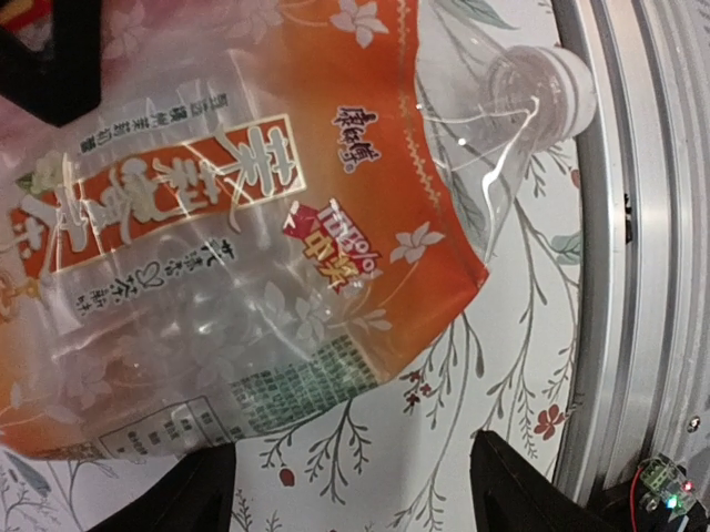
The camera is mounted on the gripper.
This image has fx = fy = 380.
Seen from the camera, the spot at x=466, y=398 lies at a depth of 4.9 in.
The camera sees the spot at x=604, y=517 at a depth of 4.9 in.
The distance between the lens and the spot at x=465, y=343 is 4.9 in.
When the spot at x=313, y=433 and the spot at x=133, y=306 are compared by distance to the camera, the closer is the spot at x=133, y=306.
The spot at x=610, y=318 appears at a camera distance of 5.0 in.
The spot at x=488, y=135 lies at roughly 4.6 in from the camera.
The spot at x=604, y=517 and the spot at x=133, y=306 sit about 8.3 in from each other.
